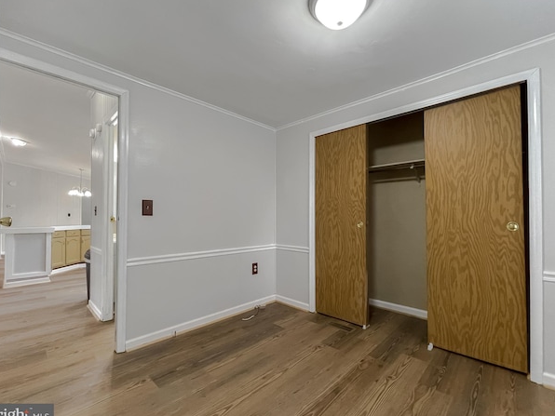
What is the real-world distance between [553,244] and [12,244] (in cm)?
657

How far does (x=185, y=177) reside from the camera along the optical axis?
251 cm

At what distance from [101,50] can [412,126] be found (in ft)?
9.70

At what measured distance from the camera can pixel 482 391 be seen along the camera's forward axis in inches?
63.3

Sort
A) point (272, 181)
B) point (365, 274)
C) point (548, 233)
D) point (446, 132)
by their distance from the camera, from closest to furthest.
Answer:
point (548, 233) → point (446, 132) → point (365, 274) → point (272, 181)

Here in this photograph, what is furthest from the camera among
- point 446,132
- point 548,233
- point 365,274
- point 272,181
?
point 272,181

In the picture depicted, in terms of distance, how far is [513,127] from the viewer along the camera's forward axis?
69.4 inches

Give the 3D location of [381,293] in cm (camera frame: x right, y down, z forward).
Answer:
(128, 105, 310)

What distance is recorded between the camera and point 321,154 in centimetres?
288

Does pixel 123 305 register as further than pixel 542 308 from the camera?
Yes

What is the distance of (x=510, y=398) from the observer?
1.54 m

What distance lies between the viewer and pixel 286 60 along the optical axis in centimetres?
190

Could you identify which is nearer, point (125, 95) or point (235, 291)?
point (125, 95)

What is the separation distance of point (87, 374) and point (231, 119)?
258 centimetres

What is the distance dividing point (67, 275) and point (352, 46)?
19.5ft

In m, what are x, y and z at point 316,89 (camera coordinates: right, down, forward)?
(0.36, -1.10, 2.35)

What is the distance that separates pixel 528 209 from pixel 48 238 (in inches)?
250

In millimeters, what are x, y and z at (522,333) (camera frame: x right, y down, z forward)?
(1687, 862, 1724)

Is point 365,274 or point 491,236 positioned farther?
point 365,274

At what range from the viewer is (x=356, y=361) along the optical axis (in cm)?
196

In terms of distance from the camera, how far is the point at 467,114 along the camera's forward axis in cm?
196

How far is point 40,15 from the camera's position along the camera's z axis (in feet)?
4.90

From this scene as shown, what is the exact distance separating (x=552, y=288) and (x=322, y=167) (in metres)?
2.03
